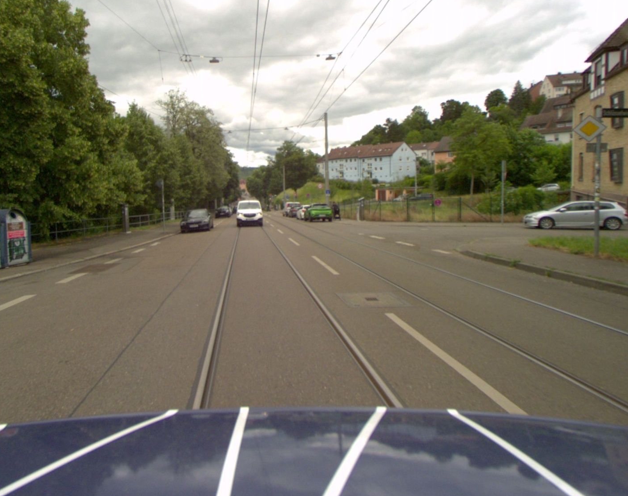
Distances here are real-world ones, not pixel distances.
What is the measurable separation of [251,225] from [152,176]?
26.3 ft

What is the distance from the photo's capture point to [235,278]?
8924mm

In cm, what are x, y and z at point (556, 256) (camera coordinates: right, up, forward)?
(571, -13, 1116)

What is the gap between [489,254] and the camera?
12.7 m

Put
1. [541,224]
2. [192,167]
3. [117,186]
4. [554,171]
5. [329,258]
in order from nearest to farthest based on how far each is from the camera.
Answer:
[329,258], [117,186], [541,224], [192,167], [554,171]

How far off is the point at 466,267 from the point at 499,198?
69.3 feet

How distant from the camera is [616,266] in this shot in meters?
9.65

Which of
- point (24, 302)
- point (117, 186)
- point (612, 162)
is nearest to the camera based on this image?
point (24, 302)

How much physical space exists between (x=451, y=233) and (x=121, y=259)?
625 inches

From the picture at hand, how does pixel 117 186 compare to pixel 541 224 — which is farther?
pixel 541 224

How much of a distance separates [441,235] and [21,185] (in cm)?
1822

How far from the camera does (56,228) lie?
18.1 metres

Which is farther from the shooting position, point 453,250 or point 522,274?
point 453,250

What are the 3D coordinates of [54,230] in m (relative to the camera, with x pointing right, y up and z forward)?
(-13.08, 0.81, 18.32)

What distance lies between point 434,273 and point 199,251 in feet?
26.3

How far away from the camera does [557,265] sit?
1008 cm

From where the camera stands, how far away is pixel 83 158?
17.4m

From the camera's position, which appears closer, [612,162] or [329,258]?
[329,258]

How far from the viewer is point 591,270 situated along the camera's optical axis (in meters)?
9.44

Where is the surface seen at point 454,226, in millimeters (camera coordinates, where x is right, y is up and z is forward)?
(8163, 1463, 26586)

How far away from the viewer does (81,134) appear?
18.6 meters

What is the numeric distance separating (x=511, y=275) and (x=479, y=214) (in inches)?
765

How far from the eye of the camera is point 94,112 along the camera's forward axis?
773 inches
